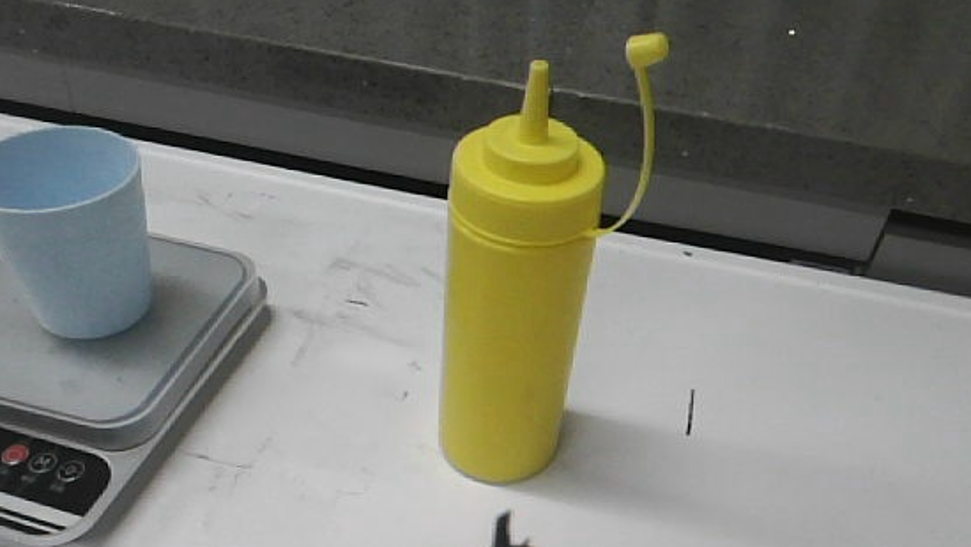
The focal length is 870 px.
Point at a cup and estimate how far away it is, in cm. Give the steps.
Location: (55, 192)
Edges: (46, 128), (69, 336)
Size in pixels = √((69 - 46)² + (336 - 128)²) = 209 px
Actual size ≈ 10.0 cm
Distance = focal length × actual size / size in pixels = 870 × 10.0 / 209 = 41.6 cm
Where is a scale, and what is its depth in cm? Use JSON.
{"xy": [39, 429], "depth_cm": 41.1}
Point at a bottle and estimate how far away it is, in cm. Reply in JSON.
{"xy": [526, 177], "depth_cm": 32.9}
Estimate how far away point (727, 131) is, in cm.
53.6
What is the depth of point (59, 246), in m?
0.387
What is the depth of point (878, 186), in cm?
53.3
